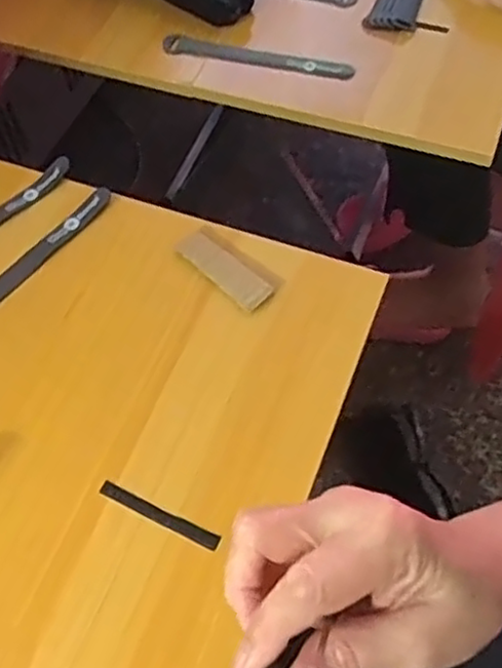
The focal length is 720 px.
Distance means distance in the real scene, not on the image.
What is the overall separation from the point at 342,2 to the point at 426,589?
676mm

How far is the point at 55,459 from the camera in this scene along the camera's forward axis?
487 mm

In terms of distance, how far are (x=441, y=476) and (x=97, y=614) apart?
0.716 meters

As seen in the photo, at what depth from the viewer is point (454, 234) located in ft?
3.241

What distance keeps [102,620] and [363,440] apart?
62.0 cm

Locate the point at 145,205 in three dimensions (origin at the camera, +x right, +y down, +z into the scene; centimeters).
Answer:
(-8.8, -10.7, 58.6)

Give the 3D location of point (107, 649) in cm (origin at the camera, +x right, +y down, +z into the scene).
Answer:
(-8.9, 19.3, 44.5)

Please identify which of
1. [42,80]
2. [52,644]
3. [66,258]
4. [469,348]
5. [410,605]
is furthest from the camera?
[469,348]

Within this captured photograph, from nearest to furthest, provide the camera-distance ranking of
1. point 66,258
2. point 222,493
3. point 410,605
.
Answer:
point 410,605 < point 222,493 < point 66,258

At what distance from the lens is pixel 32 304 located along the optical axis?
53.6 cm

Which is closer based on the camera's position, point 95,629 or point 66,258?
point 95,629

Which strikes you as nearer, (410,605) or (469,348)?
(410,605)

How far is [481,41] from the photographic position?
2.632 feet

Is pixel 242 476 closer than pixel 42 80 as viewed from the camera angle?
Yes

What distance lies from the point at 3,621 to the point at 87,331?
199 mm

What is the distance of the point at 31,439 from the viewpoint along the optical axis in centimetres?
48.9

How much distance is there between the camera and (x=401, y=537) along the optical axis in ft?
0.954

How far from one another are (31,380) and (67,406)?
33 millimetres

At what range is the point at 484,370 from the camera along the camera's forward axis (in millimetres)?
1177

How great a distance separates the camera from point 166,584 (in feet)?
1.547

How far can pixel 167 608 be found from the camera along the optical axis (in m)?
0.464

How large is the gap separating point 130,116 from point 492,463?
87.4 centimetres

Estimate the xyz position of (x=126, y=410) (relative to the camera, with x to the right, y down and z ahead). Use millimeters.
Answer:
(-89, 55, 508)
